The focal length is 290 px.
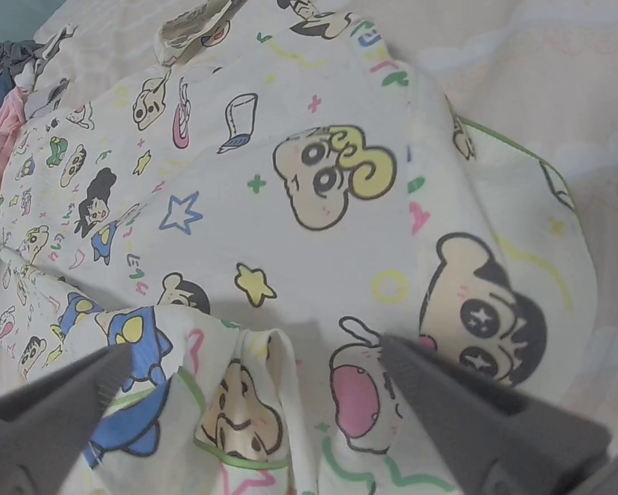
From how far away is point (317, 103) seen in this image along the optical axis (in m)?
0.116

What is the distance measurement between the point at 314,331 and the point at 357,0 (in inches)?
8.02

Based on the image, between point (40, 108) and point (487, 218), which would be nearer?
point (487, 218)

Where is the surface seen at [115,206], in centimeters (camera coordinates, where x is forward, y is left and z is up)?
(19.9, 15.4, 2.9)

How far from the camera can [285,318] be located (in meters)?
0.119

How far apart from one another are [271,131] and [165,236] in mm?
77

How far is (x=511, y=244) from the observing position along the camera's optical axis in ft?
0.255

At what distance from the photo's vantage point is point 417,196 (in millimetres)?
85

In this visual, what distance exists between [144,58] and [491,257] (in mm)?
354

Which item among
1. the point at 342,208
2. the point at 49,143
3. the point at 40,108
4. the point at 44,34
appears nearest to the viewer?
the point at 342,208

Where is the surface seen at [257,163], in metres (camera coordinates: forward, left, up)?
(0.122, 0.022, 0.036)

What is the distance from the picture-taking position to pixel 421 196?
0.277ft

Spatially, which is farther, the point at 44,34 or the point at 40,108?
the point at 44,34

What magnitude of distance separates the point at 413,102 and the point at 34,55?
96.2cm

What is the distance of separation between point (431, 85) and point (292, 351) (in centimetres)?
10.7

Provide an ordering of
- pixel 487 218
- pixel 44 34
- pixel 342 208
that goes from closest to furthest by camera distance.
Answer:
pixel 487 218
pixel 342 208
pixel 44 34

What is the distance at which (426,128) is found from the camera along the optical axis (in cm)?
8.5

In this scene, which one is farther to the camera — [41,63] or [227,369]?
[41,63]

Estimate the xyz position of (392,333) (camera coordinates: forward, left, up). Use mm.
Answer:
(97, -28, -28)

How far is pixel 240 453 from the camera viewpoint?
0.089m

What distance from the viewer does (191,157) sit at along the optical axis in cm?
17.0

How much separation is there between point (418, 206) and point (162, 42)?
21.5cm

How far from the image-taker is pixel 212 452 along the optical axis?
0.300ft
